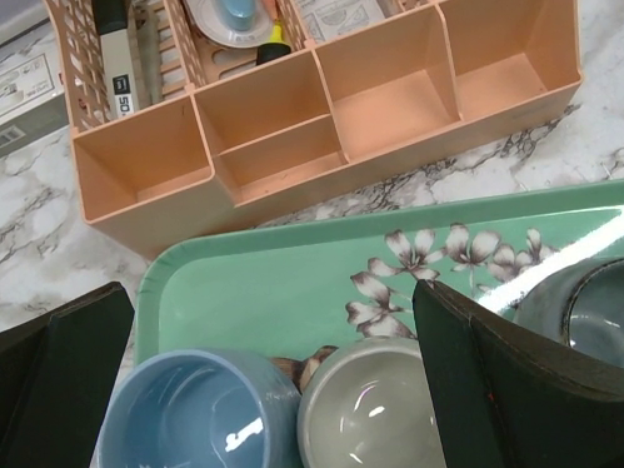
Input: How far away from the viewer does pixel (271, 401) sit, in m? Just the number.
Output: 0.247
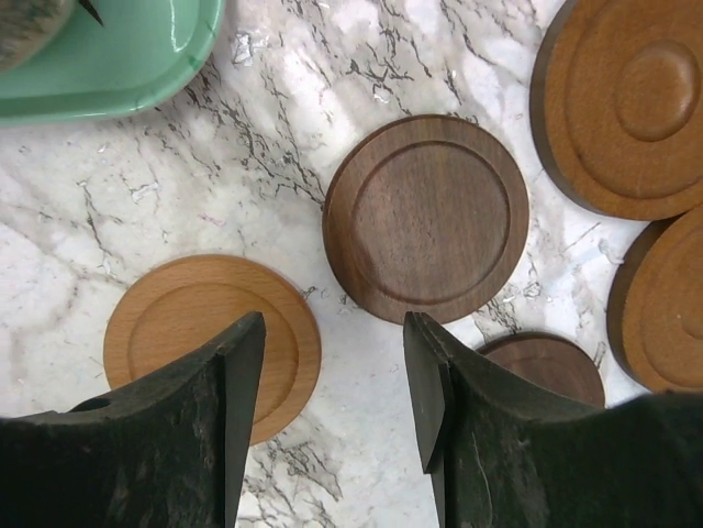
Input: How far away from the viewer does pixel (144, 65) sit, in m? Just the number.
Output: 0.154
